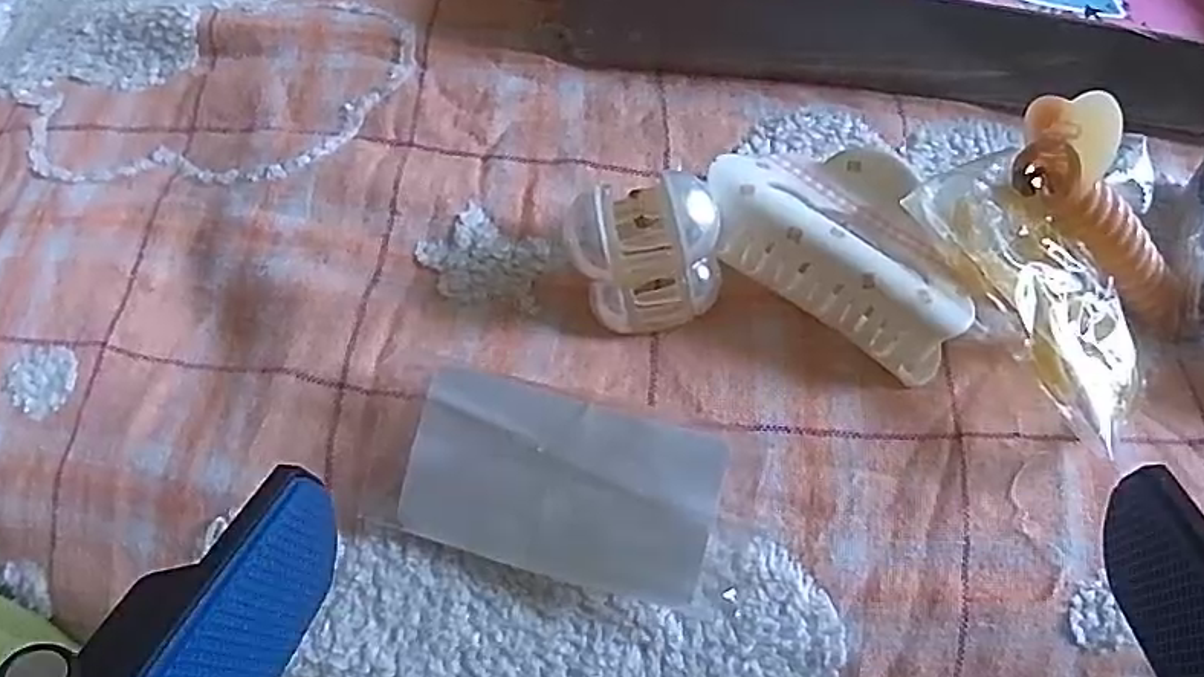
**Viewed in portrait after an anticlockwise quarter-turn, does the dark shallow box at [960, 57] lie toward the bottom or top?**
top

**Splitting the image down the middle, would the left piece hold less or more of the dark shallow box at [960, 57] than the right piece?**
less

